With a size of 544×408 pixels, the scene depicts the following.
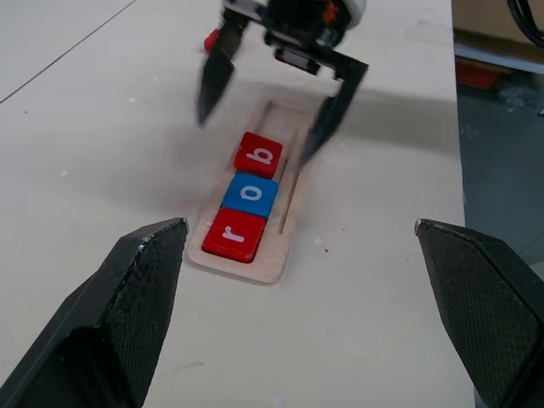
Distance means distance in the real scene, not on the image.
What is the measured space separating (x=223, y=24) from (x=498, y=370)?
0.778 feet

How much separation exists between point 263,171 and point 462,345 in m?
0.169

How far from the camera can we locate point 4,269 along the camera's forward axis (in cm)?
17.5

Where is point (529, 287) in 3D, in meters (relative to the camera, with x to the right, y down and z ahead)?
(0.049, 0.016, 0.063)

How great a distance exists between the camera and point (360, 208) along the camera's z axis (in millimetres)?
224

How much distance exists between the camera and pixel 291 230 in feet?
0.679

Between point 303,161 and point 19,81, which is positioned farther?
point 19,81

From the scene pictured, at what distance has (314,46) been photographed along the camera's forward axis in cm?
20.5

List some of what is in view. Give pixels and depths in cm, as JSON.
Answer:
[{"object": "wooden tray", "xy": [270, 247], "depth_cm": 19.9}]

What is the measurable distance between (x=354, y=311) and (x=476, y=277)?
116 millimetres

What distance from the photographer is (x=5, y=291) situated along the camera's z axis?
0.167 metres

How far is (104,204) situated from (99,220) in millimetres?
12

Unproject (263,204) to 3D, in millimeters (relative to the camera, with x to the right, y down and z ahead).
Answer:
(-6, -1, 212)

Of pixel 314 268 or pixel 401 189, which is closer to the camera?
pixel 314 268

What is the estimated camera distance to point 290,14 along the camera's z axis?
0.194 m

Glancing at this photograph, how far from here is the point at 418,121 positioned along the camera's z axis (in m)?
0.285

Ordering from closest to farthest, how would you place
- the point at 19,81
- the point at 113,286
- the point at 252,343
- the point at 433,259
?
the point at 113,286
the point at 433,259
the point at 252,343
the point at 19,81

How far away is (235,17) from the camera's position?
22.4 centimetres
